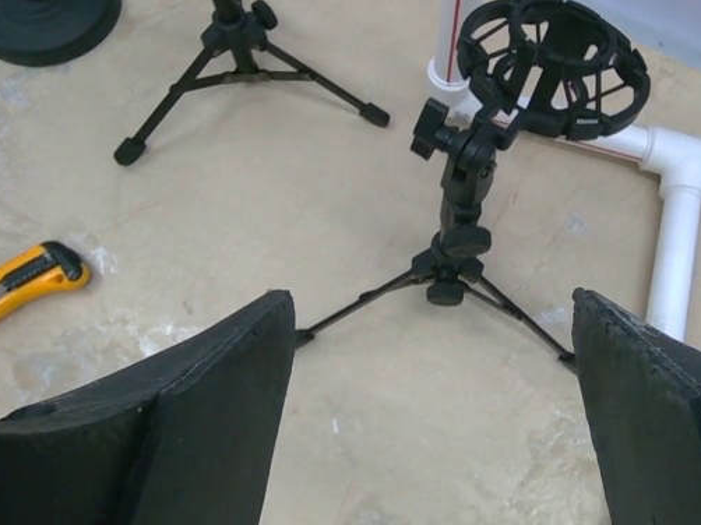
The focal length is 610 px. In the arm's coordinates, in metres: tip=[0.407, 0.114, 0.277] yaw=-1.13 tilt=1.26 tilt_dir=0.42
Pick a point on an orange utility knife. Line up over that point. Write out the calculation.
Orange utility knife: at (49, 270)
Going straight down, the gripper lands at: (408, 418)
Gap right in the image ≈ -0.232 m
Gap up in the image ≈ 0.085 m
Image right, in the arm's axes = (cos(yaw), sin(yaw)) = (cos(-1.13), sin(-1.13)) = (0.427, -0.904)
Image up, in the arm's axes = (-sin(yaw), cos(yaw)) = (0.904, 0.427)
Move = gap right × image right + gap up × image up = -0.232 × (0.427, -0.904) + 0.085 × (0.904, 0.427) = (-0.022, 0.246) m
Goal = tip + move = (0.407, 0.114) + (-0.022, 0.246) = (0.385, 0.360) m
Length of the move = √((-0.022)² + 0.246²) = 0.247 m
Lined up already (within 0.02 m)? 0.247 ≥ 0.02, so no
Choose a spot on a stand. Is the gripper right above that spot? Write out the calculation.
Stand: at (235, 35)
Going straight down, the gripper lands at: (408, 418)
Gap right in the image ≈ -0.124 m
Gap up in the image ≈ 0.233 m
Image right, in the arm's axes = (cos(yaw), sin(yaw)) = (cos(-1.13), sin(-1.13)) = (0.427, -0.904)
Image up, in the arm's axes = (-sin(yaw), cos(yaw)) = (0.904, 0.427)
Move = gap right × image right + gap up × image up = -0.124 × (0.427, -0.904) + 0.233 × (0.904, 0.427) = (0.158, 0.212) m
Goal = tip + move = (0.407, 0.114) + (0.158, 0.212) = (0.565, 0.326) m
Length of the move = √(0.158² + 0.212²) = 0.264 m
Lined up (within 0.02 m)? 0.264 ≥ 0.02, so no
